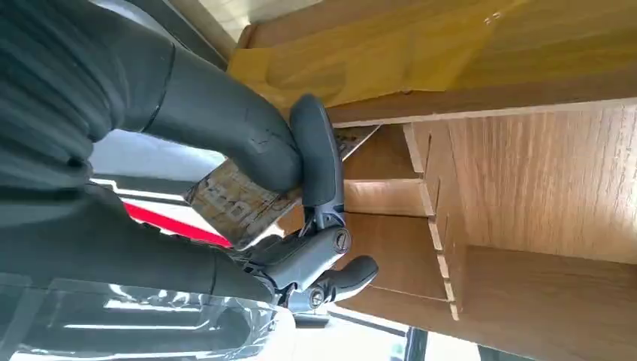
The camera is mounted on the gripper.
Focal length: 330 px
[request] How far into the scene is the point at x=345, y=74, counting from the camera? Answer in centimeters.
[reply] Around 13.0 cm
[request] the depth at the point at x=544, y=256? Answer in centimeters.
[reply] Around 19.6 cm
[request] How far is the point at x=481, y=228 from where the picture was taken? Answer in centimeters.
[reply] Around 20.3 cm
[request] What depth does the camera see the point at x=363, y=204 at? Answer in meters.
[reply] Around 0.234 m
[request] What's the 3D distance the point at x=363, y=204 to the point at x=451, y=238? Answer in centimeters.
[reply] Around 7.4 cm
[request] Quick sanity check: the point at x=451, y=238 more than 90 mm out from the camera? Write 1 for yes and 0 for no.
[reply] 1
